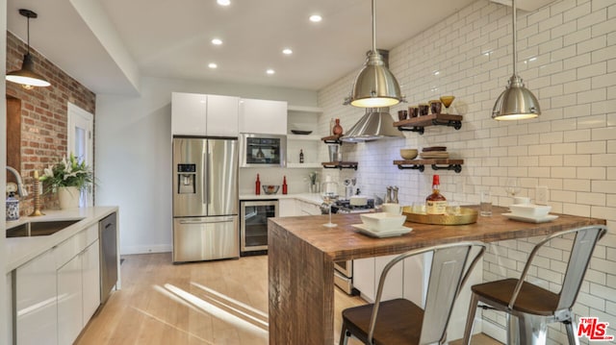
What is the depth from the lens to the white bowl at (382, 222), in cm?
156.1
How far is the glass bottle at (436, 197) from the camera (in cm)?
202.7
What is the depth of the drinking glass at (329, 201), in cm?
204.1
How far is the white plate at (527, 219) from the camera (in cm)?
196.5
